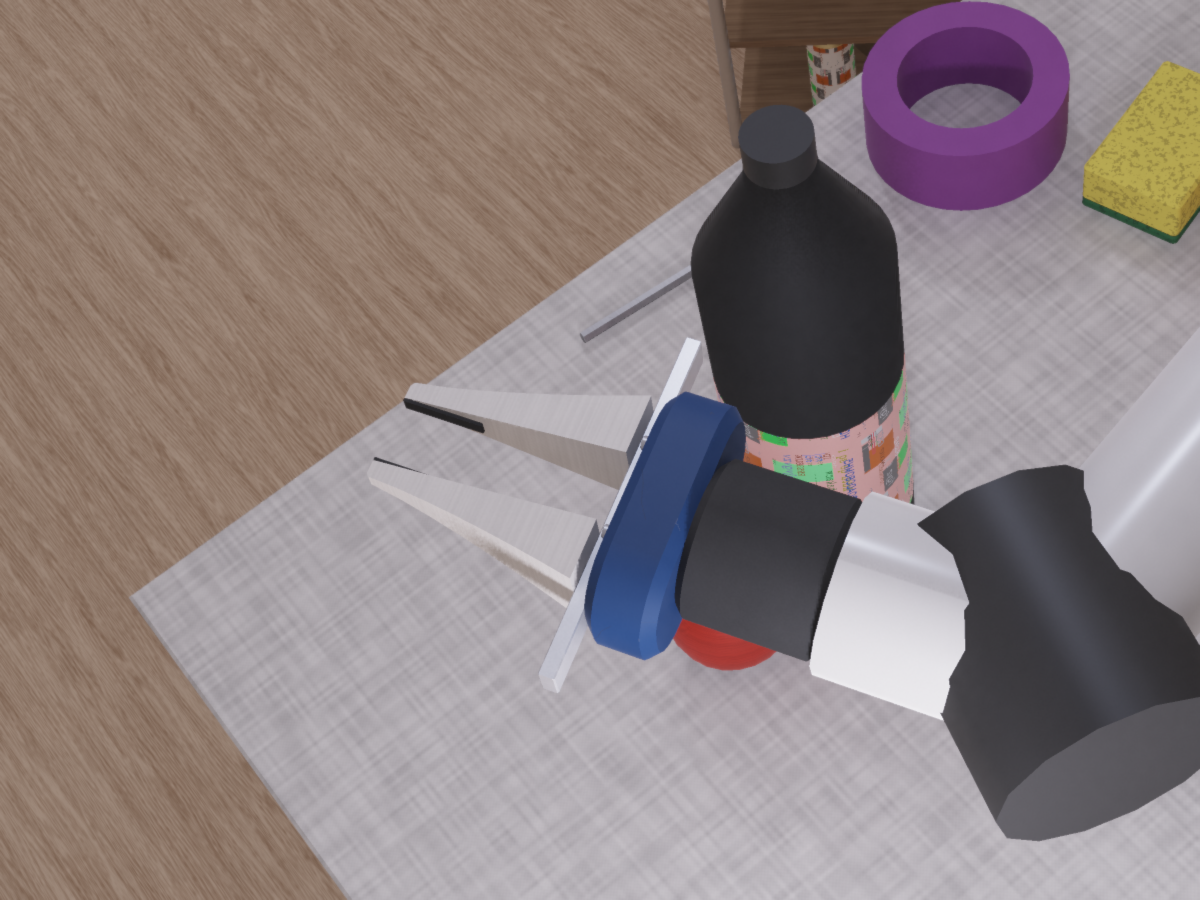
The range from the camera to the sponge at (1152,158) is one hundred nine centimetres.
Checking the bottle at (806,315) against point (664,613), the one with less depth is point (664,613).
From the lens, point (261,365) is about two hundred thirty-two centimetres away.
The direct distance between point (938,0) and the sponge at (1152,158) works out to one hundred seventeen centimetres.
The bottle at (806,315) and point (922,18) sit about forty centimetres from each other.
distance from point (664,613) to point (199,185) is roughly one hundred ninety-five centimetres
The estimated depth of point (894,450) from the camera is ninety-three centimetres.
In this photo, of point (199,185) and point (911,402), the one closer to the camera is point (911,402).
